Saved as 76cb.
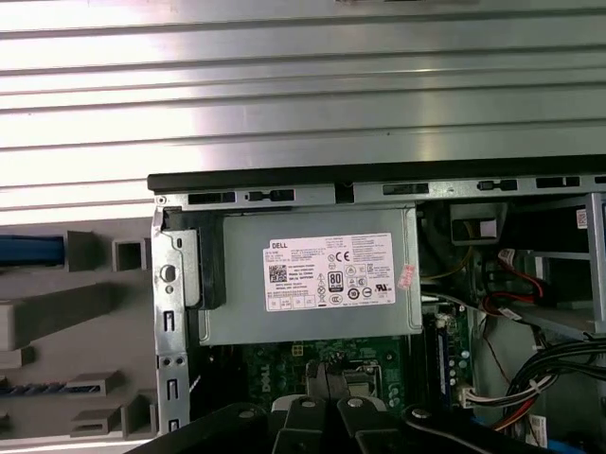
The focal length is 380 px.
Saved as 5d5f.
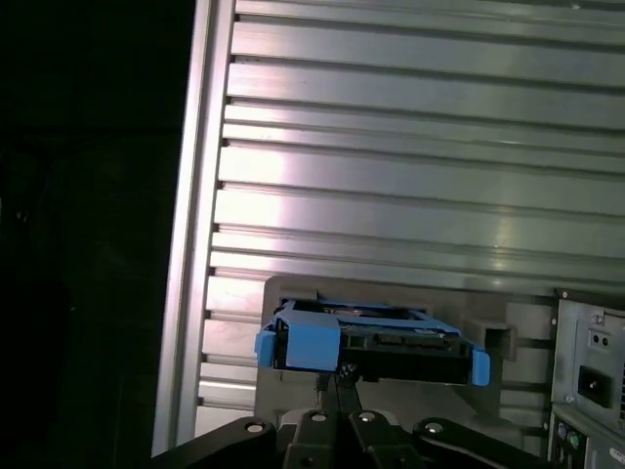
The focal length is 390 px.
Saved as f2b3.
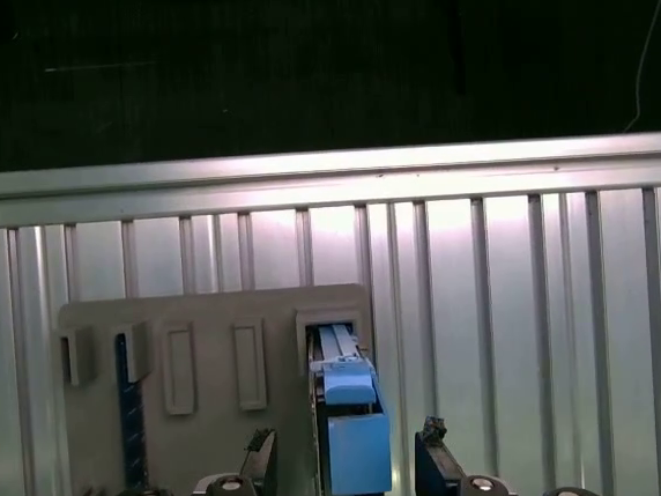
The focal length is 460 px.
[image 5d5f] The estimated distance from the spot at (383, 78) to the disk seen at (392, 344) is 25.7 centimeters.
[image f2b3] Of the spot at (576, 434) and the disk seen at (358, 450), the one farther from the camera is the spot at (576, 434).
